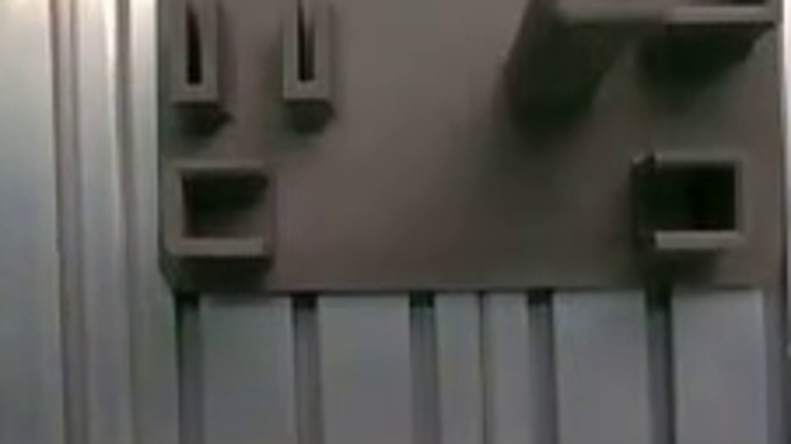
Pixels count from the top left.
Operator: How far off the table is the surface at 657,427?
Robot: Its height is 0.0in.
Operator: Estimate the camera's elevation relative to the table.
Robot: It's 18.4in up.
